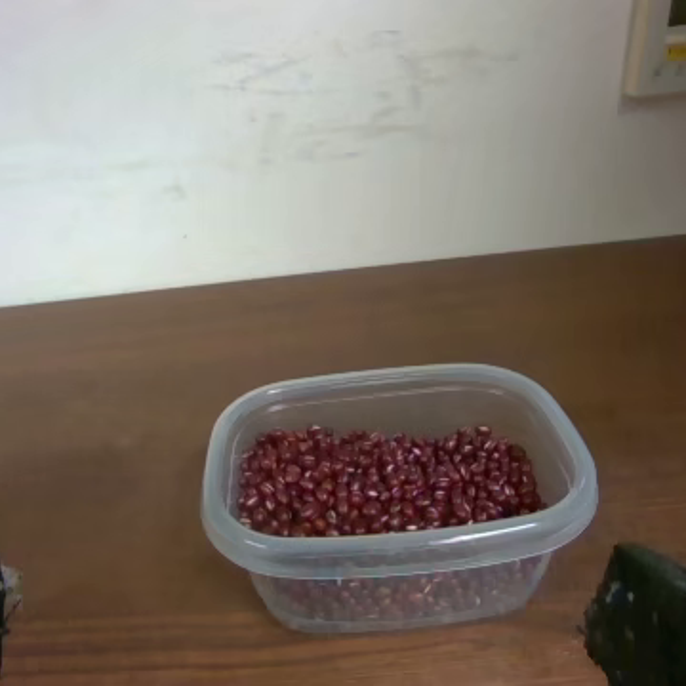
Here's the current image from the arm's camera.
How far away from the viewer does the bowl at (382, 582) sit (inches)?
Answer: About 9.5 in.
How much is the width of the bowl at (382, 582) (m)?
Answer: About 0.155 m, judging by the image.
